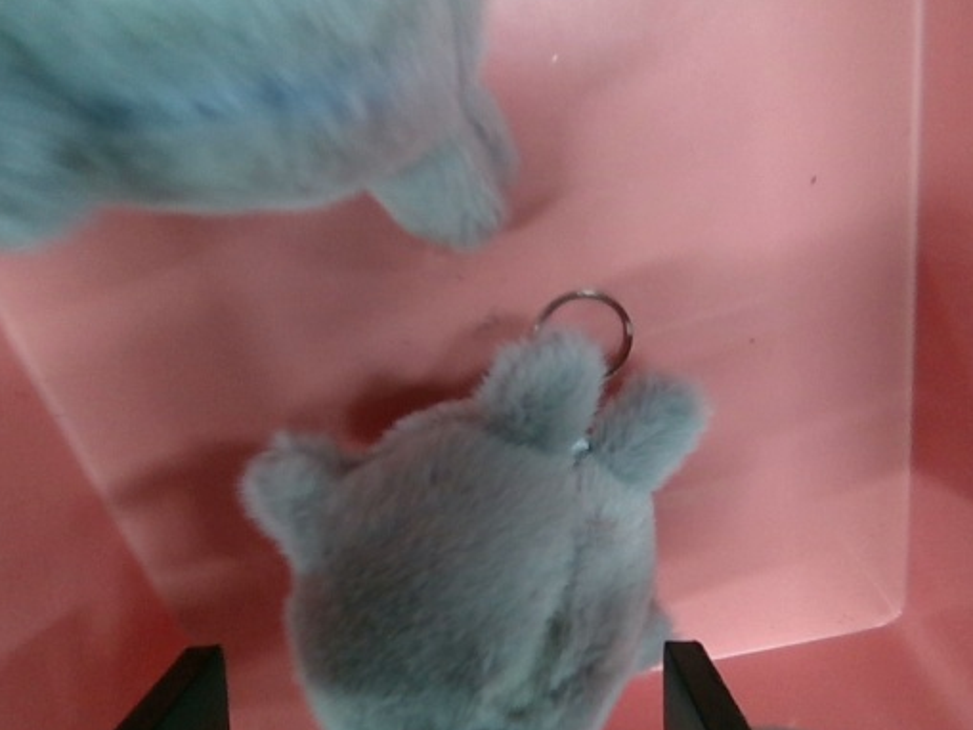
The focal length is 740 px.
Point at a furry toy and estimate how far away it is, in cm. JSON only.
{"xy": [475, 618], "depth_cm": 13.6}
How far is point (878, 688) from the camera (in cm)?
21.6
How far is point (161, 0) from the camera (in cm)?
7.7
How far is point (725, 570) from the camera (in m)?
0.22
